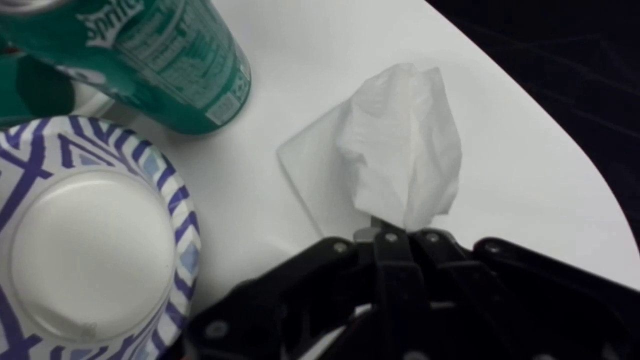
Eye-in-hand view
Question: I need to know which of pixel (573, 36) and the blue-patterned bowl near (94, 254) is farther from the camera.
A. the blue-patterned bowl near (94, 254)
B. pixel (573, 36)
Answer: B

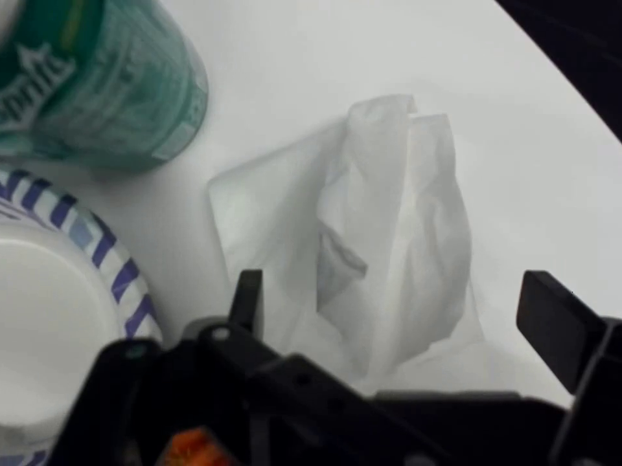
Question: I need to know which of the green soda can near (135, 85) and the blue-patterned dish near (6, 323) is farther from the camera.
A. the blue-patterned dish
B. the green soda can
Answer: A

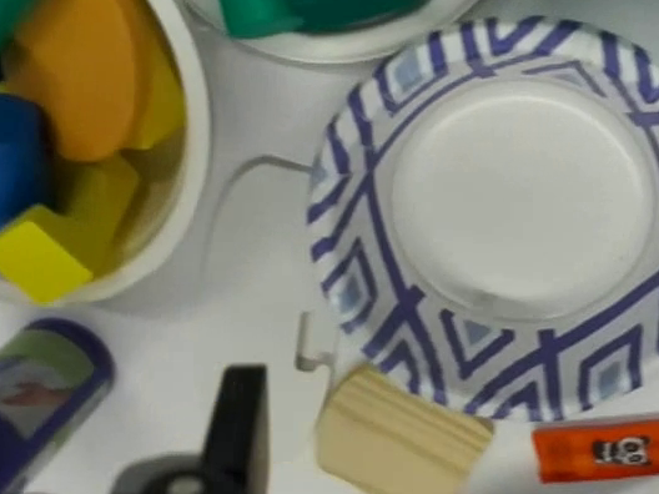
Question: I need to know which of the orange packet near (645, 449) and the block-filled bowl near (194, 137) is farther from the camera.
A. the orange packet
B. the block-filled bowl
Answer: A

